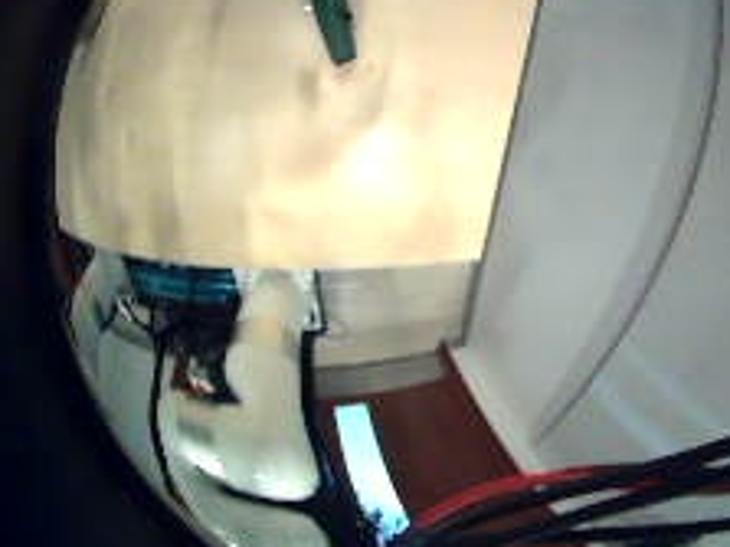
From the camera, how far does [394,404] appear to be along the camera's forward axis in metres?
1.60

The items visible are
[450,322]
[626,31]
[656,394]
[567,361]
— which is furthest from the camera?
[450,322]

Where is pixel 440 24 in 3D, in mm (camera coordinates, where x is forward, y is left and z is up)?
(195, -56, 297)

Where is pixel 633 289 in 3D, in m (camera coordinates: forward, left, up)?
(0.400, -0.671, -0.109)

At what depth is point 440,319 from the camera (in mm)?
1617

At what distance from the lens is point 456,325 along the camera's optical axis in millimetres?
1682

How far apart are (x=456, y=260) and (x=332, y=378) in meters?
1.62

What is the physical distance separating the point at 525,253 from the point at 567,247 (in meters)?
0.25

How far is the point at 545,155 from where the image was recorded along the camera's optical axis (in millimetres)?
637

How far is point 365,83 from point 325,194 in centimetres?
14.9

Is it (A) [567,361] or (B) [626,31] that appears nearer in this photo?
(B) [626,31]

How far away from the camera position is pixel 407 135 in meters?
0.29

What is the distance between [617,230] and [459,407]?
1372 mm

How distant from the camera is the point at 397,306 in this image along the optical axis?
150.9cm

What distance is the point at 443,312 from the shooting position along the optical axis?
1.58m

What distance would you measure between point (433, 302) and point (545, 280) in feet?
2.61

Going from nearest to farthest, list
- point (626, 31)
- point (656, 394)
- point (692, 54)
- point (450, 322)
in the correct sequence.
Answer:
point (692, 54) → point (626, 31) → point (656, 394) → point (450, 322)

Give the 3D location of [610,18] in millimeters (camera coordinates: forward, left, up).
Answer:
(179, -603, 709)

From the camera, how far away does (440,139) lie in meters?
0.29

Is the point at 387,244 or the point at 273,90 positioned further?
the point at 387,244

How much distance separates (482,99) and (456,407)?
5.400 ft

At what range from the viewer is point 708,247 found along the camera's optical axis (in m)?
0.17

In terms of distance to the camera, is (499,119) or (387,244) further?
(387,244)
